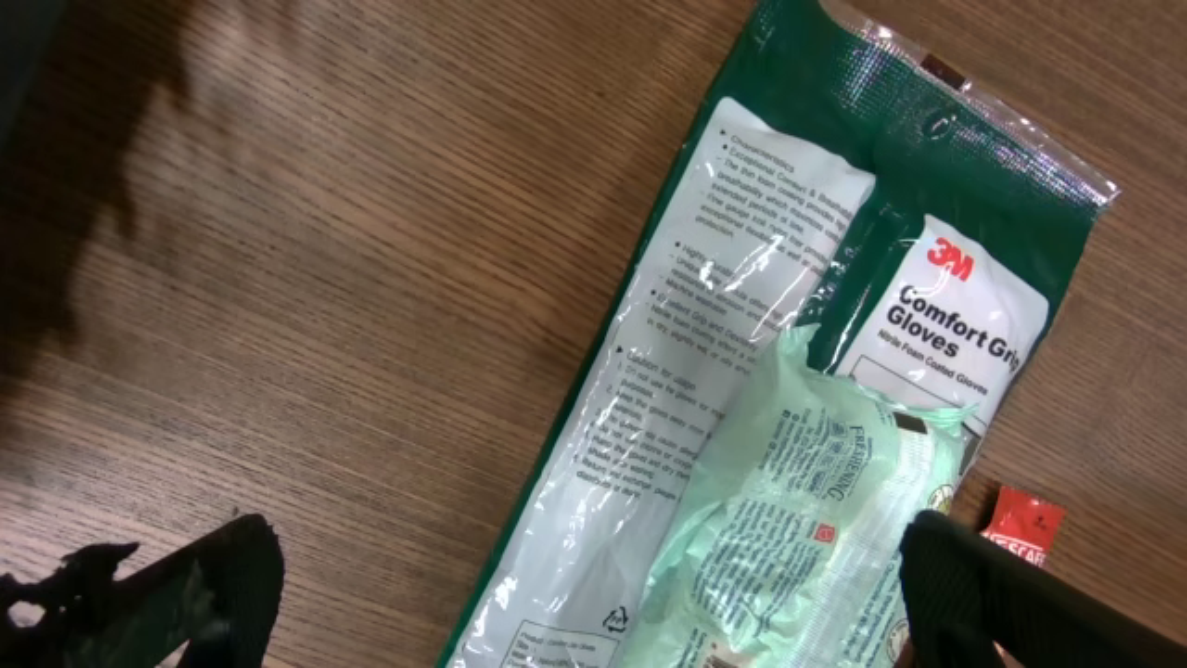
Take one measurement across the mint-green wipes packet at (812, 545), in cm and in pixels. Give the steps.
True size ≈ 5.5 cm
Edge pixels: (691, 482), (880, 581)
Size in the image = √((880 − 691)² + (581 − 482)²) = 213 px
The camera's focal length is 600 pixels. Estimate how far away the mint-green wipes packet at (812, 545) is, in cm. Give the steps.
Distance from the camera = focal length × true size ÷ size in the image = 600 × 5.5 ÷ 213 = 15.5 cm
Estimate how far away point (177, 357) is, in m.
0.167
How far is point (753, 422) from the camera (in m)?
0.148
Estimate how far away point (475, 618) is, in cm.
18.1
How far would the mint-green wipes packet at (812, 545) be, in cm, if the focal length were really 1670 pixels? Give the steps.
Distance from the camera = focal length × true size ÷ size in the image = 1670 × 5.5 ÷ 213 = 43.1 cm
